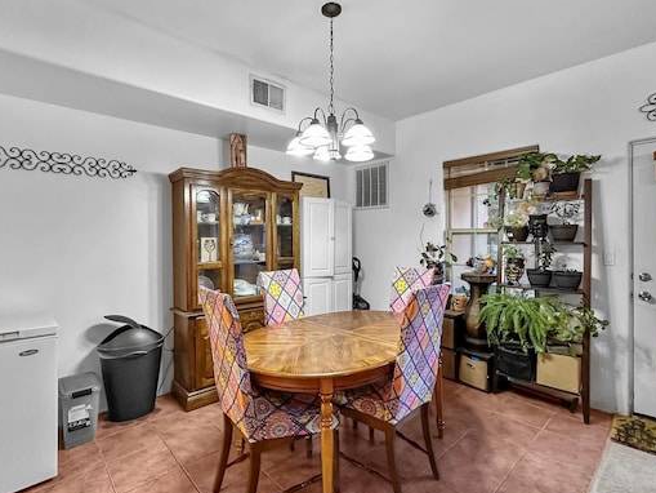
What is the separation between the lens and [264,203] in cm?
330

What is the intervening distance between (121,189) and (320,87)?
1.97 metres

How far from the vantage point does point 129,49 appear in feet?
7.22

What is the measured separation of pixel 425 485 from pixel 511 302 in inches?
60.9

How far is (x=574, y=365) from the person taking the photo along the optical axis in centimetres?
265

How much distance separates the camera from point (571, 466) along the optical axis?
82.3 inches

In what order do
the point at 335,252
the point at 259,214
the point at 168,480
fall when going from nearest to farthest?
the point at 168,480, the point at 259,214, the point at 335,252

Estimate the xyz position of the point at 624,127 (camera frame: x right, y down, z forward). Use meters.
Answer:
(2.29, -0.93, 2.69)

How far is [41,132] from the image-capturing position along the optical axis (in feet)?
8.07

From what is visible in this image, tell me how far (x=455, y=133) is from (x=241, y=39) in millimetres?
2334

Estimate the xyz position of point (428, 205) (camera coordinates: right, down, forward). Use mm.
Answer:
(1111, -452, 3816)

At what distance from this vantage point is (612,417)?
2681 mm

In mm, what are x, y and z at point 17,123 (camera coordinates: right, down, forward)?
(-2192, -869, 2368)

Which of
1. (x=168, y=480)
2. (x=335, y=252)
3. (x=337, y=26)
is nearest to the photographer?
(x=168, y=480)

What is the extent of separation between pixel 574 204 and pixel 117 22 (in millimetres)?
3627

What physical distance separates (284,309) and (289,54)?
1.97 meters

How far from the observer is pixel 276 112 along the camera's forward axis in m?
2.96

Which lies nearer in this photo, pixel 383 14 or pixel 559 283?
pixel 383 14

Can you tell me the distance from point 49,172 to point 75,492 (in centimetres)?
211

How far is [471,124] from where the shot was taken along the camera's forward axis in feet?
11.6

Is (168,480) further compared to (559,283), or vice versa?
(559,283)

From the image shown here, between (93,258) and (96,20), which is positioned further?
(93,258)

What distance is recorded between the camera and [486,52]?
8.74 ft
